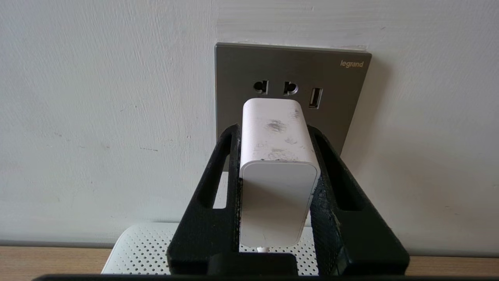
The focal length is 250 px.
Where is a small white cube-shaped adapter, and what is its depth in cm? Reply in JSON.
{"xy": [275, 175], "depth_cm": 8.5}
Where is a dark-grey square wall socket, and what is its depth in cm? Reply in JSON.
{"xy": [292, 70], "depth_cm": 13.7}
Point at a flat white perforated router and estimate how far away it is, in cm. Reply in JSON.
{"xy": [140, 249], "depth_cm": 20.1}
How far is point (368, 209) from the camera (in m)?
0.076
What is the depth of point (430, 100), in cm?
15.5
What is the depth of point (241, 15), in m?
0.129
